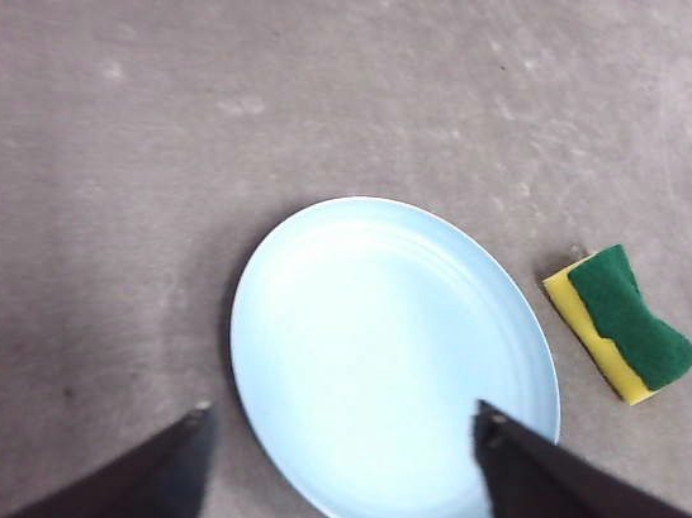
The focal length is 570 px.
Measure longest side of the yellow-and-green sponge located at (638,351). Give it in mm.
102 mm

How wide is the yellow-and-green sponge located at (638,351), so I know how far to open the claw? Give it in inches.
2.0 in

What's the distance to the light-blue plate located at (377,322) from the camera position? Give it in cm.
34.8 cm

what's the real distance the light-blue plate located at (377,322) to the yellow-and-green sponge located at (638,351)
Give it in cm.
19.5 cm

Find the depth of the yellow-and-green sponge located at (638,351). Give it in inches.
15.9 in

